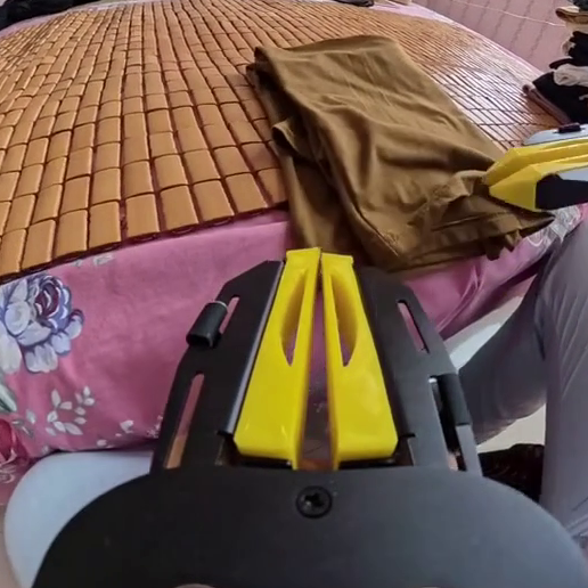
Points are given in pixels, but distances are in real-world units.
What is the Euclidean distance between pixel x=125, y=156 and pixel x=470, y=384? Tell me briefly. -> About 26.8in, straight-line.
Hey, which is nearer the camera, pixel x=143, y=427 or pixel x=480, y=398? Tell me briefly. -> I'd say pixel x=143, y=427.
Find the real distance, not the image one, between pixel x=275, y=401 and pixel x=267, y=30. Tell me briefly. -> Best guess: 27.6in.
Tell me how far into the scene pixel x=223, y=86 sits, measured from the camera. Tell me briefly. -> It's roughly 13.3in from the lens.
